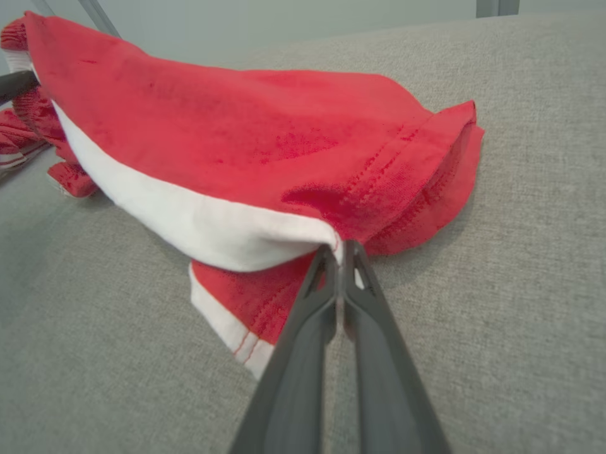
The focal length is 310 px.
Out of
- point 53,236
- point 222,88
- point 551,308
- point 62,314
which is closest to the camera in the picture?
point 551,308

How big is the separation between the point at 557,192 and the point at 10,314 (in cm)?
32.6

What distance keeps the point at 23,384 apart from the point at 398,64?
32.1 cm

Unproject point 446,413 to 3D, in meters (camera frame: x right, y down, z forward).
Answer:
(0.046, 0.060, 0.095)

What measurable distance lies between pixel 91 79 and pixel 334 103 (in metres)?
0.153

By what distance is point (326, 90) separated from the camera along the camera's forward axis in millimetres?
147

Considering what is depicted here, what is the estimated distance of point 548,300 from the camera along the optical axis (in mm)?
101

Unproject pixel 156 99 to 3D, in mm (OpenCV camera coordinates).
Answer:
(-75, -66, 167)

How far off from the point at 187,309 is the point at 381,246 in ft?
0.328

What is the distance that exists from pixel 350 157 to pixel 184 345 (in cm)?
11.2

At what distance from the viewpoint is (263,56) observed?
0.357 m

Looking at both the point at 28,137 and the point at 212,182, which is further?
the point at 28,137

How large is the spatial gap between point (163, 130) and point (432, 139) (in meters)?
0.125

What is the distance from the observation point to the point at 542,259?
109 millimetres

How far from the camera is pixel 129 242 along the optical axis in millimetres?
206

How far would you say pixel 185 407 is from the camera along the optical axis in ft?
0.429

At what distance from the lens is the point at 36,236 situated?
0.848ft

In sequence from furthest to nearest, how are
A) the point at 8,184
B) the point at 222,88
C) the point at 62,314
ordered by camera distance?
the point at 8,184 > the point at 62,314 > the point at 222,88

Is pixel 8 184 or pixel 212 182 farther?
pixel 8 184

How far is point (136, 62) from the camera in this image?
18.1cm

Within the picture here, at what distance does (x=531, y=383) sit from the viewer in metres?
0.090

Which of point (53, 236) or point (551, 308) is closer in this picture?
point (551, 308)

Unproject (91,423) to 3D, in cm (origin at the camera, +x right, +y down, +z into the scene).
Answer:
(-9.5, 8.9, 14.5)
